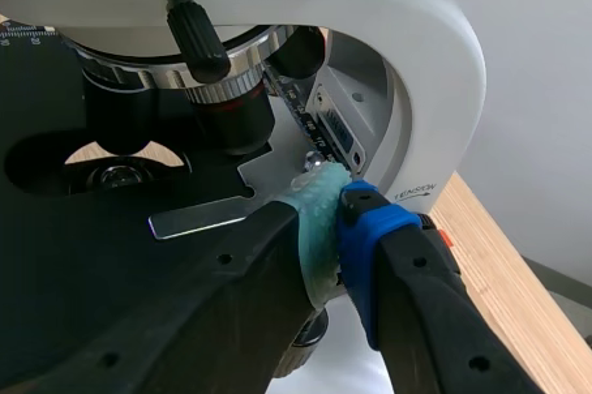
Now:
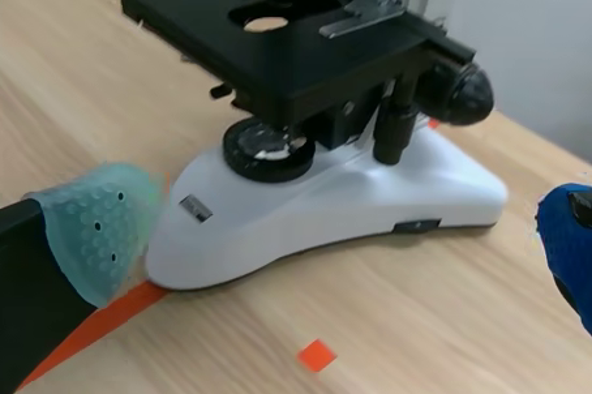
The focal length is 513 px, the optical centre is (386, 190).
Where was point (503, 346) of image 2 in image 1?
out of view
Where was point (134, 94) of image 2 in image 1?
hidden
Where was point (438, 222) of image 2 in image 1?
out of view
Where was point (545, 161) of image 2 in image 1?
[549, 348]
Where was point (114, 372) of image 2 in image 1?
out of view
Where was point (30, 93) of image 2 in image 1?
out of view
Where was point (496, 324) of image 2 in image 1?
out of view
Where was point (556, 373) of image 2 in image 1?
out of view
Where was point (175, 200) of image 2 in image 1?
out of view
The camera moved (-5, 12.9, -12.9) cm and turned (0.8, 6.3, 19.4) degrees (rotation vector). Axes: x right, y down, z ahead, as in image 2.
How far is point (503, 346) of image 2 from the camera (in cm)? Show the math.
In image 1: out of view, so can't triangulate
Estimated depth ≈ 38.5 cm
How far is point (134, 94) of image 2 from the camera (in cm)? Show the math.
In image 1: hidden, so can't triangulate
Estimated depth ≈ 51.1 cm
